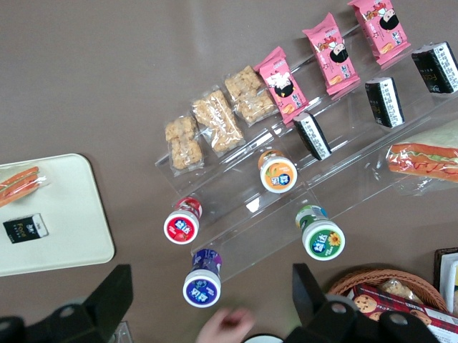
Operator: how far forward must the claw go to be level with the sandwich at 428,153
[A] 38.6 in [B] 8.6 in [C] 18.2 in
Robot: B
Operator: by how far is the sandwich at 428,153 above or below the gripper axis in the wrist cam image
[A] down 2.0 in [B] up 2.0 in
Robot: B
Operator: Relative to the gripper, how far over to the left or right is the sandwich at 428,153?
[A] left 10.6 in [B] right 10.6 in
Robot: B
